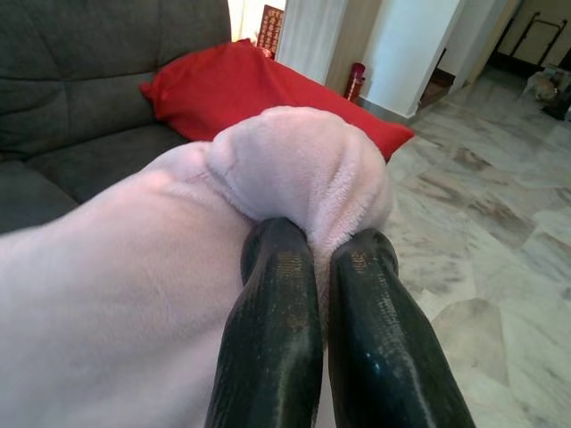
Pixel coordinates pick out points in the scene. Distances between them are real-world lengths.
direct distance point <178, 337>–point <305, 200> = 4.8 cm
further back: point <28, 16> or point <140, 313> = Point <28, 16>
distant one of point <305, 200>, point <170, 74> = Point <170, 74>
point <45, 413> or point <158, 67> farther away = Point <158, 67>
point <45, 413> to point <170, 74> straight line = 93.5 cm
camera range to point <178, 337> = 9.3 cm
